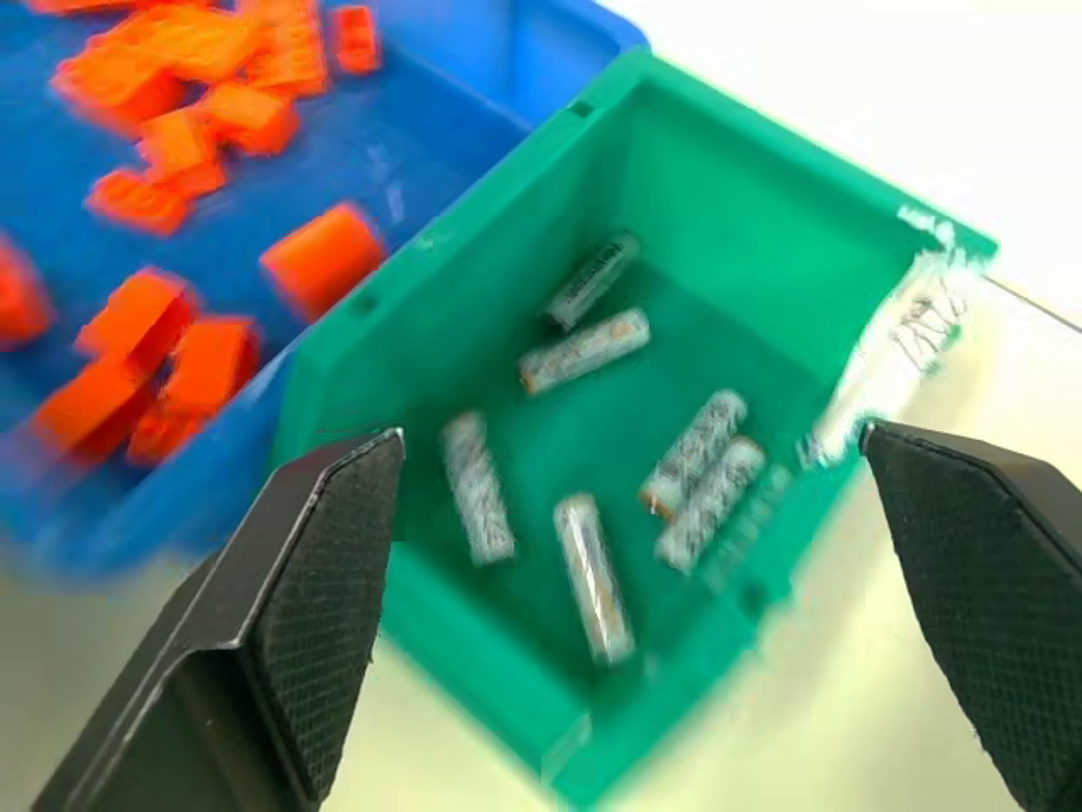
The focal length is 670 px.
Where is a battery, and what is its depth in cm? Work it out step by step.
Pixel: (577, 515)
Edge pixels: (570, 496), (616, 662)
Span in pixels = sqrt((616 - 570)^2 + (662 - 496)^2) = 172 px
Real span: about 5.2 cm
Depth = focal length * real span / span in pixels = 670 * 5.2 / 172 = 20.3 cm
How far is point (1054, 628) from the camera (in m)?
0.063
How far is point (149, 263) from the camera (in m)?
0.244
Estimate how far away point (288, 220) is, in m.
0.257
